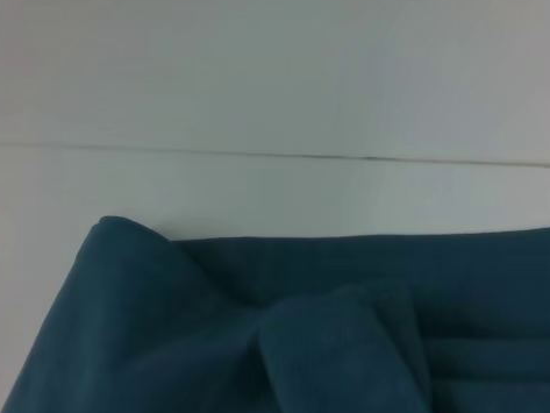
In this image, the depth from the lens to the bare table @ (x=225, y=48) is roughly 0.428 meters.
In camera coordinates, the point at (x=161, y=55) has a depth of 0.445 meters.
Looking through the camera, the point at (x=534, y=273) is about 0.269 meters away.
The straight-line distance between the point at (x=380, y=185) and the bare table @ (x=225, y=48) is 0.159 meters.
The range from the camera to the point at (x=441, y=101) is 0.342 meters.
